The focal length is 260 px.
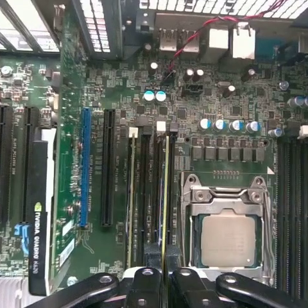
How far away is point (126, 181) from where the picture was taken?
0.203m

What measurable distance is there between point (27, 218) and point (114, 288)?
11.7 cm

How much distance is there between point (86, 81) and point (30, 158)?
7.5cm

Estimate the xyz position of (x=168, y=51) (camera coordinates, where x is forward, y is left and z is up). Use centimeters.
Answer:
(19.7, -1.2, 7.9)

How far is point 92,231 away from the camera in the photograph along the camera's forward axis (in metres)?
0.199

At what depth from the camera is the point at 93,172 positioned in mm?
201

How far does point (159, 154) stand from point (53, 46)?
0.116 m

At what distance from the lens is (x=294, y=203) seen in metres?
0.213

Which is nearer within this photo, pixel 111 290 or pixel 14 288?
pixel 111 290

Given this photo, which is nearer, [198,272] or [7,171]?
[198,272]

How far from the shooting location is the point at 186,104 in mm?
211

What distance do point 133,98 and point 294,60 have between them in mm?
136

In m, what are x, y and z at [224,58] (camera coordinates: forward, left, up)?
(0.200, -0.055, 0.075)

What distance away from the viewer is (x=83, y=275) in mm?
196

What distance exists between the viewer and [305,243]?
210 mm

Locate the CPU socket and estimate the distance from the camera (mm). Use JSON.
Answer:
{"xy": [228, 239], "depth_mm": 201}

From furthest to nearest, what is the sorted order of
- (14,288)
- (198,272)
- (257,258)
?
(257,258), (14,288), (198,272)

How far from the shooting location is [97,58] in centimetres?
20.5
